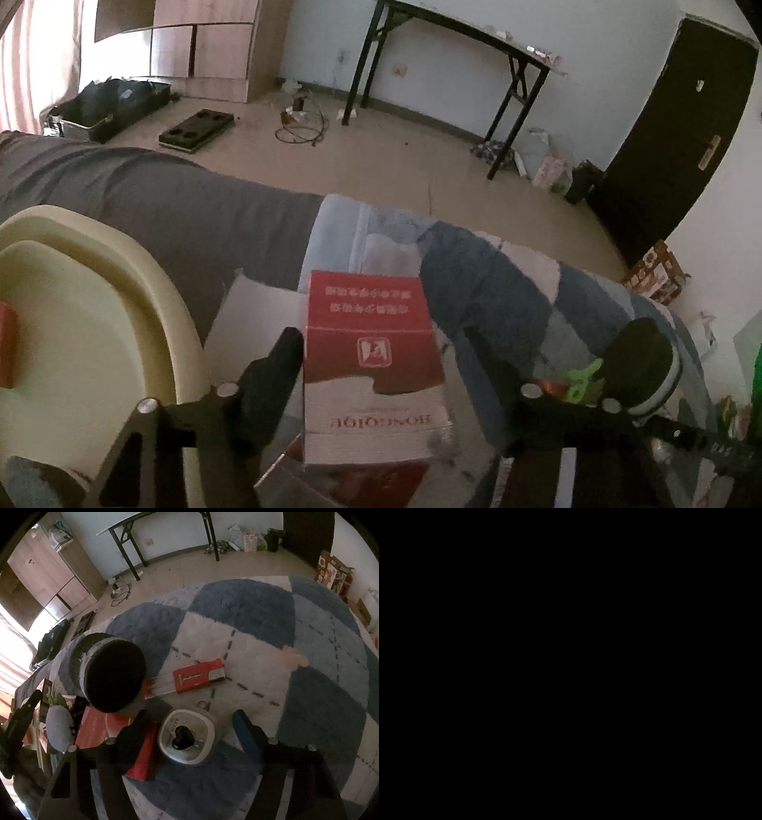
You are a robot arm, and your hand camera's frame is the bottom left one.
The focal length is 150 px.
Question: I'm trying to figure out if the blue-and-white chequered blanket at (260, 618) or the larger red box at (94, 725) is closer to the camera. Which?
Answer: Comparing the blue-and-white chequered blanket at (260, 618) with the larger red box at (94, 725), the nearer to the camera is the larger red box.

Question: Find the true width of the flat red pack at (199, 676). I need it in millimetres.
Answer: Edge to edge, the flat red pack at (199, 676) spans 26 mm.

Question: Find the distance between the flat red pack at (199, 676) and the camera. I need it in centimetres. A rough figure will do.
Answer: The flat red pack at (199, 676) appears at a camera distance of 16 cm.

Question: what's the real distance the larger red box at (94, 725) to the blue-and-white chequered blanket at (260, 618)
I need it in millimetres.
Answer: The estimated distance from the blue-and-white chequered blanket at (260, 618) to the larger red box at (94, 725) is 258 mm.

